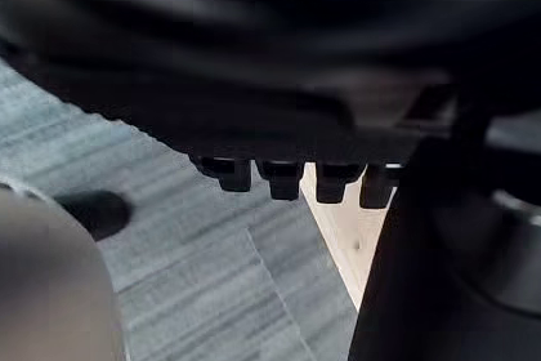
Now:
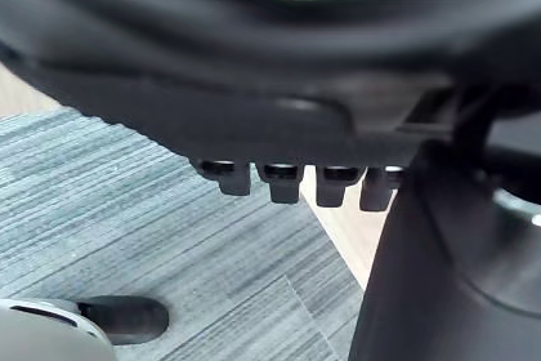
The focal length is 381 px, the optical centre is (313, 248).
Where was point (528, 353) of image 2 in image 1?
moved
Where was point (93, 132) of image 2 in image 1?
hidden
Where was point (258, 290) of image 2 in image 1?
[215, 241]
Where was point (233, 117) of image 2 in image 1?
on the gripper
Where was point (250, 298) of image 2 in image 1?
[205, 248]
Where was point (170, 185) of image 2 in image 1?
hidden
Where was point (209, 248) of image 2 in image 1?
[164, 188]
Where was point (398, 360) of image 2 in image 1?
on the gripper
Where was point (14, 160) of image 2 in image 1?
out of view
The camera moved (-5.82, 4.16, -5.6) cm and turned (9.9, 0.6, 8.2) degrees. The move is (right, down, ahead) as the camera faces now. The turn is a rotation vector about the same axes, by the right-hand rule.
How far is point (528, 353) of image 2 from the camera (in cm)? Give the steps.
Match in image 1: it moved, so can't triangulate
Estimated depth ≈ 4.5 cm
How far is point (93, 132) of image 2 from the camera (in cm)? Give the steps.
Match in image 1: hidden, so can't triangulate
Estimated depth ≈ 56.6 cm
